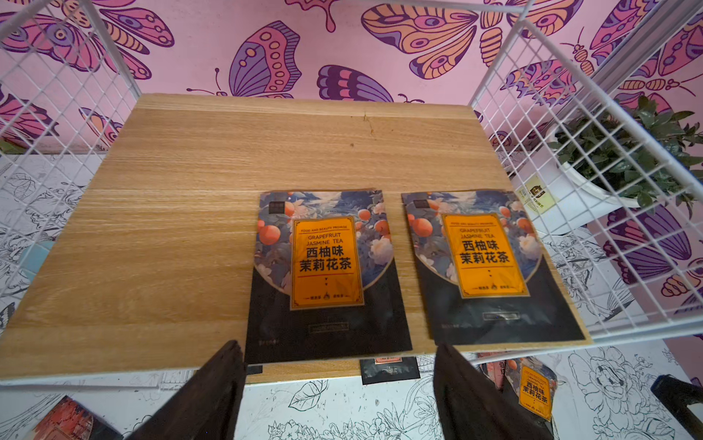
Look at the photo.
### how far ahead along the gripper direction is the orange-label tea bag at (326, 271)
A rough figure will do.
5 centimetres.

